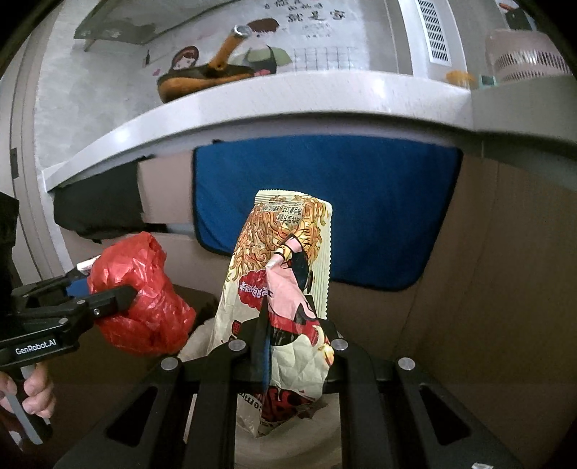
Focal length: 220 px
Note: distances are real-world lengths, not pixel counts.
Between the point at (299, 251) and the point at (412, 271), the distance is 25.4 cm.
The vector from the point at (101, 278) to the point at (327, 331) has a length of 16.8 cm.
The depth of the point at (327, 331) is 8.5 cm.
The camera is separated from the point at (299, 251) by 10.8 cm.
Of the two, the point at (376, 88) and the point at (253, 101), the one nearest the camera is the point at (376, 88).
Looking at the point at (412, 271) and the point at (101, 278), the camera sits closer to the point at (101, 278).
